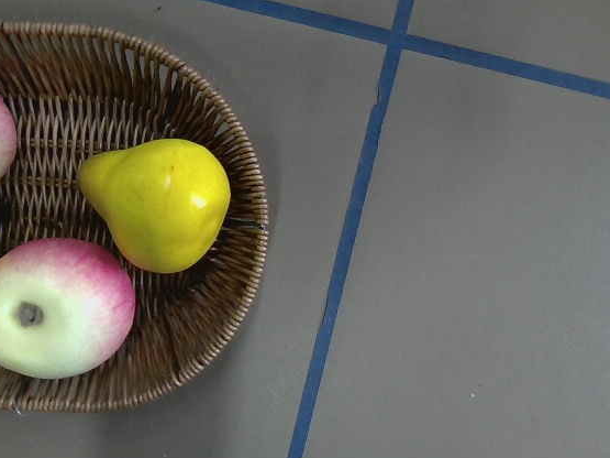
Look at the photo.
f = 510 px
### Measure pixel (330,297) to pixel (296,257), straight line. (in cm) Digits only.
3.7

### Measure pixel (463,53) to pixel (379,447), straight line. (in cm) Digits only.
27.9

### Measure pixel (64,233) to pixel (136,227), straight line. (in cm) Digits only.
9.7

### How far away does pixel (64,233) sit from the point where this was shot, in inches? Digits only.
13.4

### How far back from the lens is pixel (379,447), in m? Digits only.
0.362

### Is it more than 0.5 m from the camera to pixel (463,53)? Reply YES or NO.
NO

